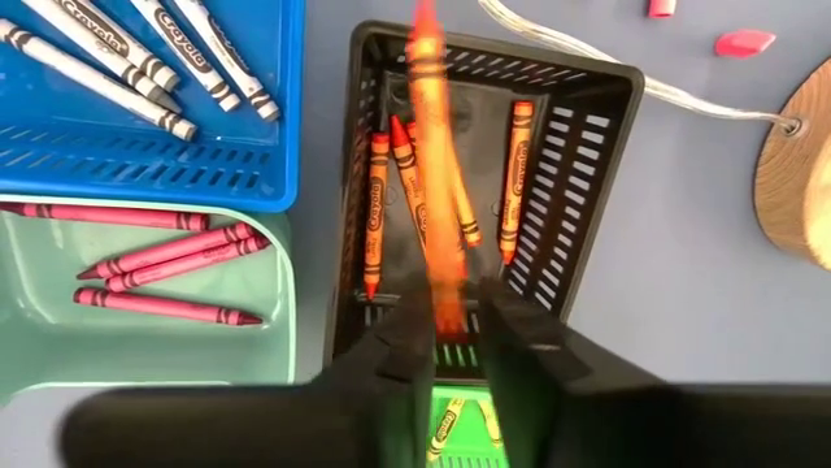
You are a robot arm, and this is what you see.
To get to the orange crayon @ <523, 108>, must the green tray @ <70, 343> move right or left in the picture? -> right
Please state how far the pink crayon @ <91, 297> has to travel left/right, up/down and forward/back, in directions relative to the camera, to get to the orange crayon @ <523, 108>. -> right by 21.6 cm, then up by 9.2 cm, then back by 1.0 cm
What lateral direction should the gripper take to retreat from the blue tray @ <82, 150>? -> right
